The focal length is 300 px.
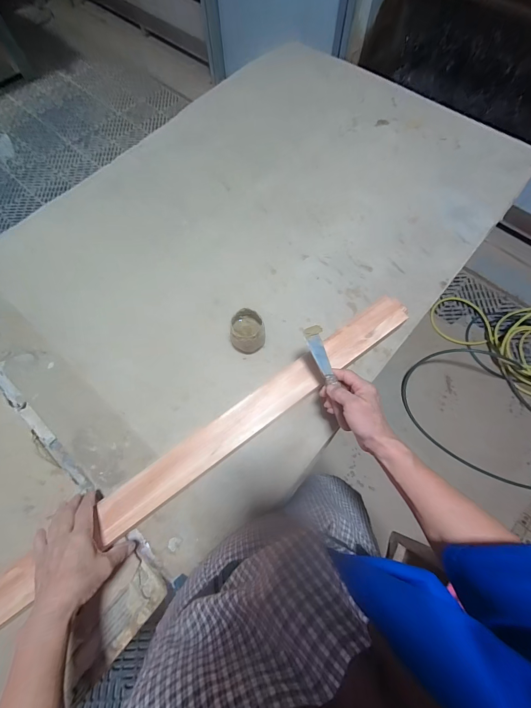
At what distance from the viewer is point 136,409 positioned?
21.33 inches

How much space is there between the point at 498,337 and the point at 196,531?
60.36 inches

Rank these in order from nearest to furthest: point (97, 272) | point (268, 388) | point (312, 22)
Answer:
point (268, 388) < point (97, 272) < point (312, 22)

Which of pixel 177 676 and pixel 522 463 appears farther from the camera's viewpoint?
pixel 522 463

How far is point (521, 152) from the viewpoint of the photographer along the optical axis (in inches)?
29.27

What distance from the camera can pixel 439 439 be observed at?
4.070 feet

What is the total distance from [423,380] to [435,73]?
1654 millimetres

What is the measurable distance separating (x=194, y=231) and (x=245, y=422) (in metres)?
0.47

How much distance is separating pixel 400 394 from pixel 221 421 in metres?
1.04

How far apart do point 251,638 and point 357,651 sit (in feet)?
0.29

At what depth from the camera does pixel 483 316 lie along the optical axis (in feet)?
4.77

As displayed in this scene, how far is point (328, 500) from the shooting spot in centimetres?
47.6

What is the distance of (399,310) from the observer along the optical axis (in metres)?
0.56

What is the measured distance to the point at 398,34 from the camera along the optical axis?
60.61 inches

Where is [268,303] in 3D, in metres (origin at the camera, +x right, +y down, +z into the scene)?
(0.007, -0.104, 0.621)

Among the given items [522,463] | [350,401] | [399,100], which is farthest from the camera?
[522,463]

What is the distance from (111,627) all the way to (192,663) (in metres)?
0.33

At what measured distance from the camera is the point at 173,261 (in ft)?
2.13

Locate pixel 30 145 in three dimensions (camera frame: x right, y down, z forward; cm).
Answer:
(-158.4, -140.8, 202.9)

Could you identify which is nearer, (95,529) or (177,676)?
(177,676)

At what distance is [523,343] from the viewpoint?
4.621 feet

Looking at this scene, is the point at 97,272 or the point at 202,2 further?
the point at 202,2

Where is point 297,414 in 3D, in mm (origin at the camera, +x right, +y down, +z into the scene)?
(55, 106, 527)
